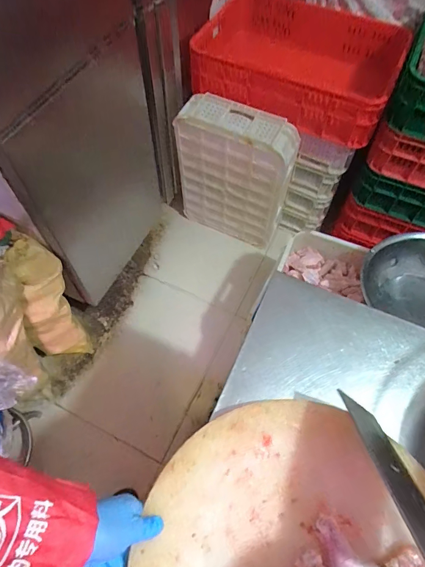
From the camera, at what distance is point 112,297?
1.530 meters

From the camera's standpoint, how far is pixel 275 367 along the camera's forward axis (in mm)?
589

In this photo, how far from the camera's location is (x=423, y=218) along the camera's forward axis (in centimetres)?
130.9

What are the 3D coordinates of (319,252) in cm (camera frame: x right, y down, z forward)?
(36.7, -10.8, 129.3)

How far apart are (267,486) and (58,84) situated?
2.718 ft

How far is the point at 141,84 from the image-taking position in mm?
1151

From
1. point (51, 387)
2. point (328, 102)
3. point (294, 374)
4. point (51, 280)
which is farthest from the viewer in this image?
point (51, 387)

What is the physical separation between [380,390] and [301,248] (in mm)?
789

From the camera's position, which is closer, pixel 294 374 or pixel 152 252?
pixel 294 374

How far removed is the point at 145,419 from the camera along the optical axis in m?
1.341

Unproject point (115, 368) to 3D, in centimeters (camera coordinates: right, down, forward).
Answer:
(-36.4, 31.8, 141.3)

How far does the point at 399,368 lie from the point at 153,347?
1.028 m

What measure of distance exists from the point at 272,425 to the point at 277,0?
66.21 inches

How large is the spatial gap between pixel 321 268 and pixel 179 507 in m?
0.943

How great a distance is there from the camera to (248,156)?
1269mm

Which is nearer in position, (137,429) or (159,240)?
(137,429)

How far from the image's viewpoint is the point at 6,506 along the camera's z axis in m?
0.339

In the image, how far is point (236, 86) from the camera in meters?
1.259

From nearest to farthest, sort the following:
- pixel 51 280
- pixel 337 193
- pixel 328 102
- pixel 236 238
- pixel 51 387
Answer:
pixel 51 280, pixel 328 102, pixel 51 387, pixel 337 193, pixel 236 238

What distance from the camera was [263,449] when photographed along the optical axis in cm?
50.6

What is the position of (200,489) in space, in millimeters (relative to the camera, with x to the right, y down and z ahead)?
(-15, 265, 483)

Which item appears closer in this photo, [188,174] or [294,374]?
[294,374]

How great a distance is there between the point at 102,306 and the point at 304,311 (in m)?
1.060
